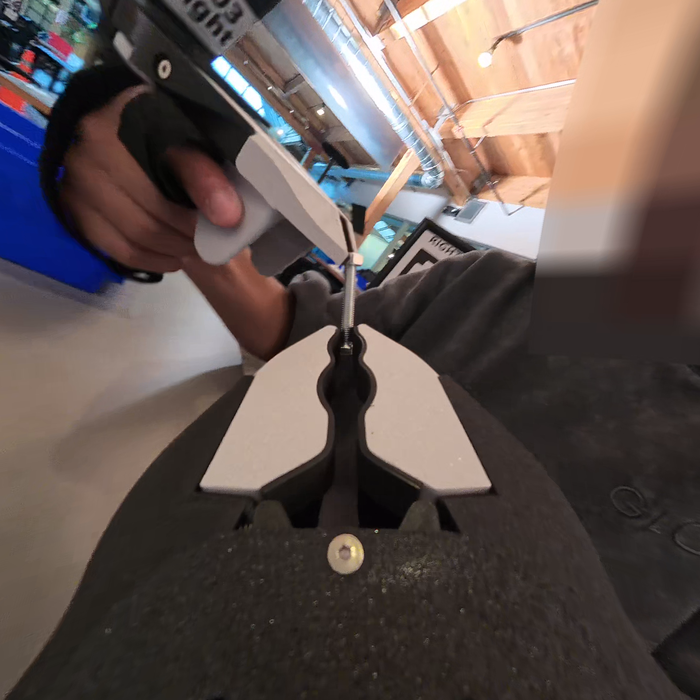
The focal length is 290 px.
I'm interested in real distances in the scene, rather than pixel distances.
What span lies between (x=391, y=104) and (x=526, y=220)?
2.24 m

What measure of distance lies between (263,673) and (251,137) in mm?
142

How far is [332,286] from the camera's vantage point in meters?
2.51

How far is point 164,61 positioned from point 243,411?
13.1 centimetres

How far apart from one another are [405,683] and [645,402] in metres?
0.32

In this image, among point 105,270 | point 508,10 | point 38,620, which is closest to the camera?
point 38,620

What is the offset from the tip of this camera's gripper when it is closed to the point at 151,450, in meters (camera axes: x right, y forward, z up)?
(-0.149, 0.078, -0.086)

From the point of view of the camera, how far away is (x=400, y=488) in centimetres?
6.6

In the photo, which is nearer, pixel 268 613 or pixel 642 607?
pixel 268 613

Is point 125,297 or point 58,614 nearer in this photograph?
point 58,614

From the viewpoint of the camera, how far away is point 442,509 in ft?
0.20

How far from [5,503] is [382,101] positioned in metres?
4.34

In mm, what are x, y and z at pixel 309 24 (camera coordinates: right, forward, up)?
(-430, 3133, 3467)

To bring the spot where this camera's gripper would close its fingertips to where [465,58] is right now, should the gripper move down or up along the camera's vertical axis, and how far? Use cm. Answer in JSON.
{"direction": "up", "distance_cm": 304.9}

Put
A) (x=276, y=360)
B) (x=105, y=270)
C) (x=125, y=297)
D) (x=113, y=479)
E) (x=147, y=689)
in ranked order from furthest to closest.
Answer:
(x=125, y=297) → (x=105, y=270) → (x=113, y=479) → (x=276, y=360) → (x=147, y=689)

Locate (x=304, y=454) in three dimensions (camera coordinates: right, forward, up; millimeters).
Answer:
(-11, 70, -25)

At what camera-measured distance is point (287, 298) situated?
0.38 meters

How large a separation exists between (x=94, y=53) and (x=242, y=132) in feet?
21.04

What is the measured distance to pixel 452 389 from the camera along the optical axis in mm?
90

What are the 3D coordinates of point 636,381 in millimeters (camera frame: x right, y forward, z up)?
(253, 259, -28)

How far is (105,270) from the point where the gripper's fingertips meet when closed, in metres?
0.33

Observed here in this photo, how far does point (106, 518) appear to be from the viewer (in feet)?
0.55

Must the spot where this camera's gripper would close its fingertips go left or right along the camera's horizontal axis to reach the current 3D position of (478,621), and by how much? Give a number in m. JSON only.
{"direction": "right", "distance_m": 0.019}

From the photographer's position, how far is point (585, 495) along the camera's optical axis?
23.5cm

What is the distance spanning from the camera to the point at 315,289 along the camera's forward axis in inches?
15.50

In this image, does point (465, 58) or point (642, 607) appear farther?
point (465, 58)

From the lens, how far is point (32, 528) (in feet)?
0.48
